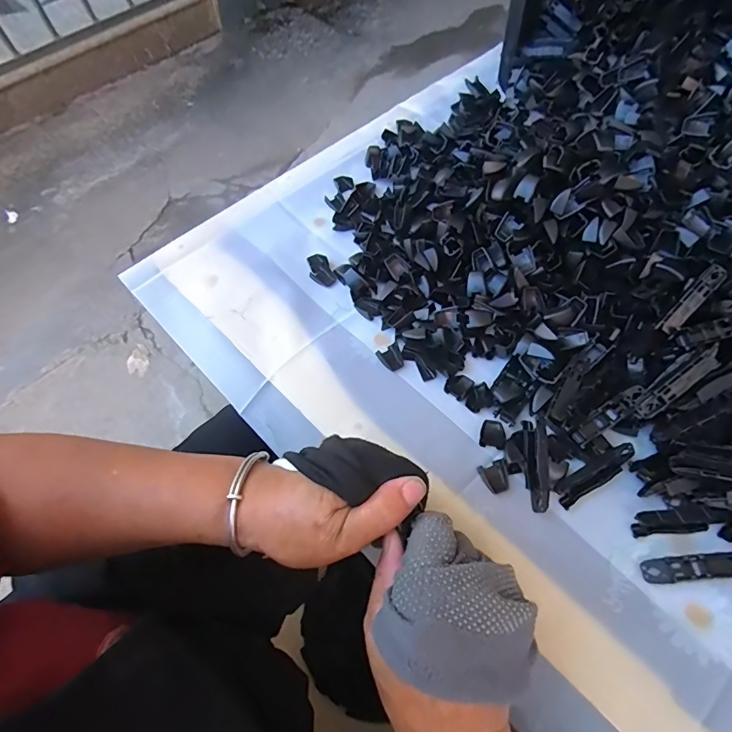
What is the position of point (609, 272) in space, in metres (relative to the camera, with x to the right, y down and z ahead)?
(0.201, -0.077, 0.370)

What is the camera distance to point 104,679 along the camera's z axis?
214 mm

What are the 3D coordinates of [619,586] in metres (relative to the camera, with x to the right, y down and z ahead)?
(0.165, 0.143, 0.294)

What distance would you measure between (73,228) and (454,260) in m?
1.164

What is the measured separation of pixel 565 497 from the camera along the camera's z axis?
32.1cm

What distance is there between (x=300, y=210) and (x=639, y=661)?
481 mm

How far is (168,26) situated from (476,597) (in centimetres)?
169.4

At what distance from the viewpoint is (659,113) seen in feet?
1.246

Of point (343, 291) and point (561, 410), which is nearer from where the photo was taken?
point (561, 410)

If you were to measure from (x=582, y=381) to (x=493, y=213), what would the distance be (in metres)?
0.169

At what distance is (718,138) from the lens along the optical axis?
385mm

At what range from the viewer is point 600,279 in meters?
0.376

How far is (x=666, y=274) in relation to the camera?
347mm

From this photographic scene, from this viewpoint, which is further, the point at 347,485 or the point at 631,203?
the point at 631,203

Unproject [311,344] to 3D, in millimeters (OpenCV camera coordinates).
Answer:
(-49, -19, 407)

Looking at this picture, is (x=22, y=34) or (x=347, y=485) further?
(x=22, y=34)

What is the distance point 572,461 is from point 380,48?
5.276 feet

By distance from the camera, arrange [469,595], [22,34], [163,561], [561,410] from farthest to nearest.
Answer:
[22,34]
[163,561]
[561,410]
[469,595]

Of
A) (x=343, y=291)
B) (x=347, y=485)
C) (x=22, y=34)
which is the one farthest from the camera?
(x=22, y=34)

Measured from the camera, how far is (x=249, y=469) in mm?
285

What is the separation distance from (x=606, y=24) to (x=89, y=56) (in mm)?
1408

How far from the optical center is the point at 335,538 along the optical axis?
0.251 meters

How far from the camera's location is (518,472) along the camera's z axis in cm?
33.7
